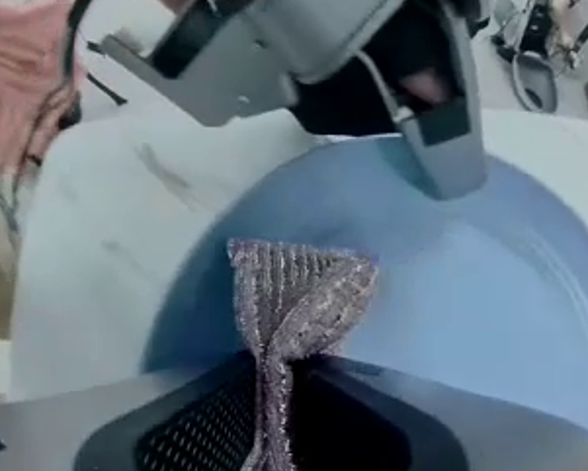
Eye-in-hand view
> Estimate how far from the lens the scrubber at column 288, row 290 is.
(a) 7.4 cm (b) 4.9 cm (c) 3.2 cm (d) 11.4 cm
(d) 11.4 cm
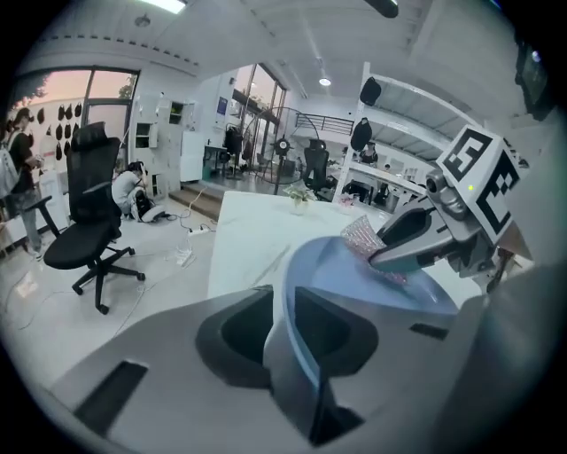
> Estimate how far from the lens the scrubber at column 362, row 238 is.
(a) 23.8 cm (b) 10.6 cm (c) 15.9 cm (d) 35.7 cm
(c) 15.9 cm
